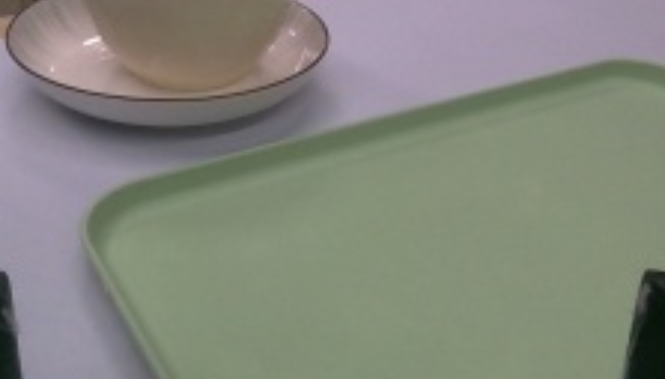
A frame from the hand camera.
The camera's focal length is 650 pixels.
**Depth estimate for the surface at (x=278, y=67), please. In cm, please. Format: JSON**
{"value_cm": 39.4}

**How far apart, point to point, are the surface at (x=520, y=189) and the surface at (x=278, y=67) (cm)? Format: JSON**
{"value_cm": 15.8}

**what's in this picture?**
A wrist-camera view of a green tray with nothing on it and a pale cup on a dark-rimmed saucer, both on a light tabletop.

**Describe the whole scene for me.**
A light green tray with a raised rim fills much of the view on a pale, lavender-looking surface, and the part in view is empty. Behind it to the left, a cream-coloured cup sits on a white saucer with a thin dark rim, with the top of the cup cut off. Dark gripper fingertips poke in at the lower left and right edges.

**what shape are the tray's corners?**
Rounded

